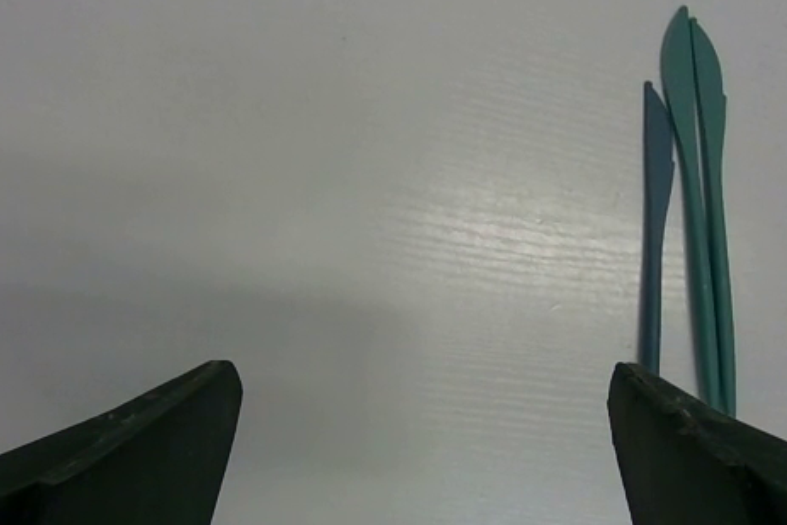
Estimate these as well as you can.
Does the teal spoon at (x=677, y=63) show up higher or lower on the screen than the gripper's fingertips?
higher
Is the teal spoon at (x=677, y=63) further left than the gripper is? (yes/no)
no
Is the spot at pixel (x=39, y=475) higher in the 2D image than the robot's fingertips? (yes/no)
no
